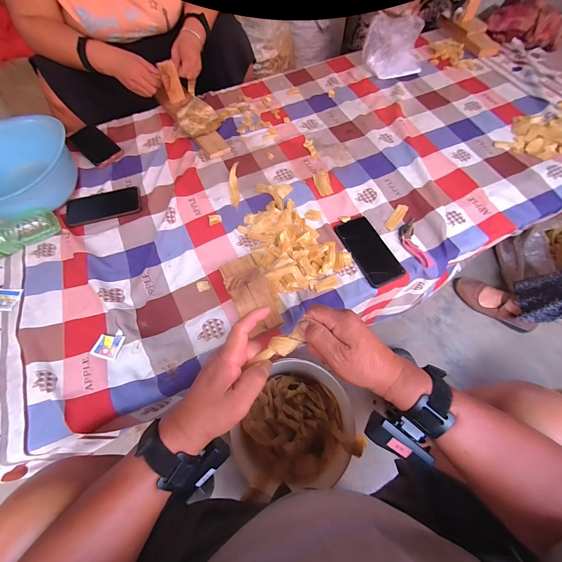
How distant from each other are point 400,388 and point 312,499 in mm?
203

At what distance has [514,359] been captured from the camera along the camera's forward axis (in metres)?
0.804

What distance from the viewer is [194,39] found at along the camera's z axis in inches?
28.42

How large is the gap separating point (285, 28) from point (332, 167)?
0.807m

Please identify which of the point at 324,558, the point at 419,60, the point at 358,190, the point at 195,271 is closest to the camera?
the point at 324,558

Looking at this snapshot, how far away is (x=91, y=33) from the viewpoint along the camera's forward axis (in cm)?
70.7

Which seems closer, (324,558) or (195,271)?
(324,558)

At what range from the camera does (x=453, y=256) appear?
0.556 meters

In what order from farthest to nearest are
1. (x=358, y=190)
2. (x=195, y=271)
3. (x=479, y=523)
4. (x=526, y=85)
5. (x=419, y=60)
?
(x=419, y=60)
(x=526, y=85)
(x=358, y=190)
(x=195, y=271)
(x=479, y=523)

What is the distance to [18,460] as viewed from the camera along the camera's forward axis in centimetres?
43.2

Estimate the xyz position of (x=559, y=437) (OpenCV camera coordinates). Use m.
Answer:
(0.301, 0.169, 0.285)

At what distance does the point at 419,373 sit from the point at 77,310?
0.593 m

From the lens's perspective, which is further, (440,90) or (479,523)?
(440,90)

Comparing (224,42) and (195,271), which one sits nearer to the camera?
(195,271)

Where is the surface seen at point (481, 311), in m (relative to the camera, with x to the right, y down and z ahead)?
(0.634, 0.096, 0.834)

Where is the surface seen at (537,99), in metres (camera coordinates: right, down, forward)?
(0.724, -0.513, 0.738)

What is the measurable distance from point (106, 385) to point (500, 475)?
1.784 ft

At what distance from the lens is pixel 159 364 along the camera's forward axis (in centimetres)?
47.3

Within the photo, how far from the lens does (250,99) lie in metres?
0.779

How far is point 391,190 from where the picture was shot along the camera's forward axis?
624 millimetres

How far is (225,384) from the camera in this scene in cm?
28.0

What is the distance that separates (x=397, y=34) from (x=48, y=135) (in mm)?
993

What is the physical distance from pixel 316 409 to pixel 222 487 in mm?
338
